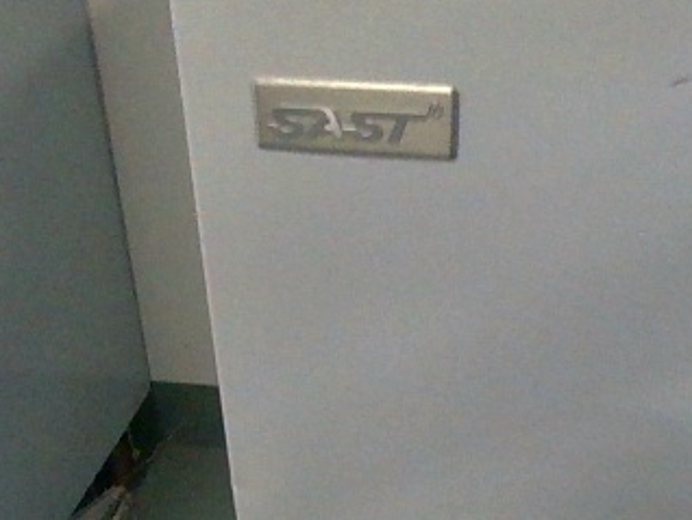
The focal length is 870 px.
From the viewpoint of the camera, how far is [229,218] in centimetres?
34.3

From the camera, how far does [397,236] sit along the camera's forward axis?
0.327 m

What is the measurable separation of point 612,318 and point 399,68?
0.120 metres

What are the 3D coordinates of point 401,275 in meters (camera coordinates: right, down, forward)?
(0.022, 0.006, 0.334)

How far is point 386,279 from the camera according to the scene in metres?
0.336

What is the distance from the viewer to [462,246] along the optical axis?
322 millimetres

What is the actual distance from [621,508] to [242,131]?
218 mm

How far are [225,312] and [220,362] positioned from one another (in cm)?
2.6

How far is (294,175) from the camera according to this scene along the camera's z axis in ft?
1.076

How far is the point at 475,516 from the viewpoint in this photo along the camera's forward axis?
1.234 feet

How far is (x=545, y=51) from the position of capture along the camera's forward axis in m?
0.286

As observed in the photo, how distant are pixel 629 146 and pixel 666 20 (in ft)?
0.135

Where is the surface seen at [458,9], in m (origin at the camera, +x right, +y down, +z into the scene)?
(0.037, -0.081, 0.289)

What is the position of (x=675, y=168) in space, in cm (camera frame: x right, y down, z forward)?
(11.1, -3.1, 29.0)

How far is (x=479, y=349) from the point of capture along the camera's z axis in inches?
13.32

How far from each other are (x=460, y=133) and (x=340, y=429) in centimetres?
14.3

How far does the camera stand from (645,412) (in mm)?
331

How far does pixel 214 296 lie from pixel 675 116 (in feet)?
0.625
